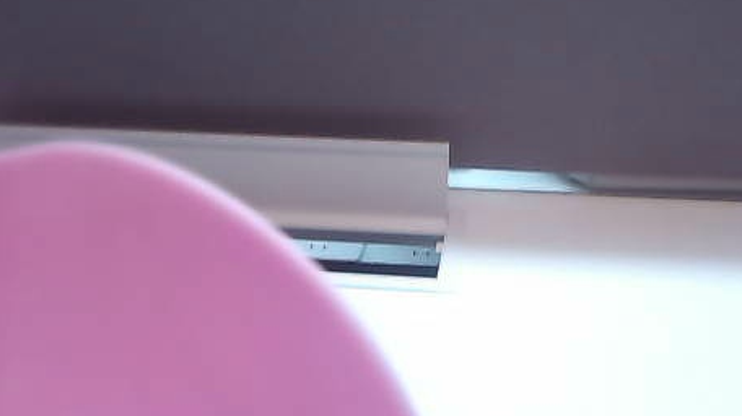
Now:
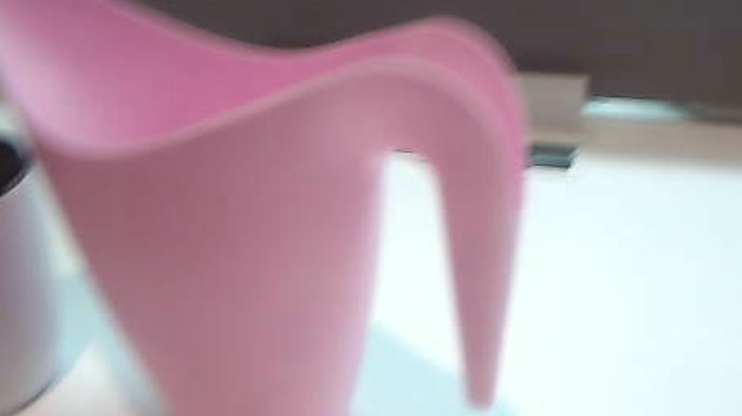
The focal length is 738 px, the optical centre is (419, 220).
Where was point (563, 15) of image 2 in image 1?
[412, 62]
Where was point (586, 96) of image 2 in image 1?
[447, 167]
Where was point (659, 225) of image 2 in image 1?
[574, 359]
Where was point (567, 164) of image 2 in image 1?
[432, 264]
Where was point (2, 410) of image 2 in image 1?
out of view
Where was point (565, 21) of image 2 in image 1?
[415, 70]
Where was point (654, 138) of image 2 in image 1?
[538, 218]
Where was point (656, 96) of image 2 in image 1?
[534, 163]
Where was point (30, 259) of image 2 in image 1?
out of view
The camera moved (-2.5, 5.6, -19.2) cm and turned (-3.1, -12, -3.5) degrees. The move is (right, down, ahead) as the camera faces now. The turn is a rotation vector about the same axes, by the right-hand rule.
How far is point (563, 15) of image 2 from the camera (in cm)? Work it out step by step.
Match in image 1: (412, 62)
Lens distortion: small
With the camera's turn undone = (412, 62) rotated by (3.1, 12, 3.5) degrees = (581, 20)
Parallax in x = 581 - 563 = 18 px
Pixels from centre = 581 - 419 = 162 px
Depth = (focal length · move right - pixels from centre · move ahead) / parallax = (738 · (-2.5) - 162 · (-19.2)) / 18 = (-1845 - (-3110.4)) / 18 = 1265.4 / 18 = 70.3 cm
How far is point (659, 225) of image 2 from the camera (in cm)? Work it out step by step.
Match in image 1: (574, 359)
Lens distortion: small
With the camera's turn undone = (574, 359) rotated by (3.1, 12, 3.5) degrees = (735, 341)
Parallax in y = 341 - 225 = 116 px
Pixels from centre = 341 - 220 = 121 px
Depth = (focal length · move down - pixels from centre · move ahead) / parallax = (738 · 5.6 - 121 · (-19.2)) / 116 = (4132.8 - (-2323.2)) / 116 = 6456 / 116 = 55.7 cm
